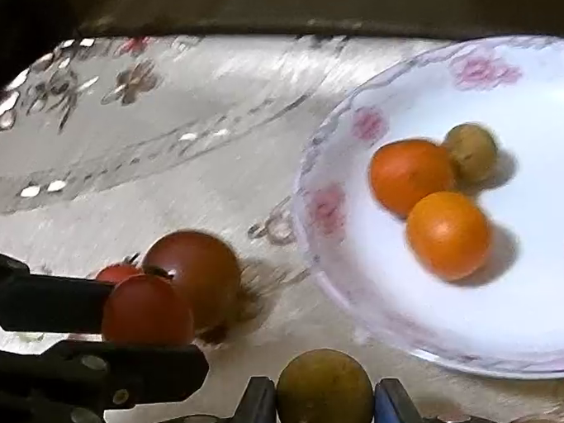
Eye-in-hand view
The orange fruit at [448, 230] — how wide is it in reality? -> 0.033 m.
How far are the orange fruit at [448, 230] and the floral-covered stool at [113, 144] from each other? -> 0.228 m.
Which is farther out, the red fruit at [145, 309] or the orange fruit at [448, 230]? -> The orange fruit.
depth from camera for the floral-covered stool -> 0.352 m.
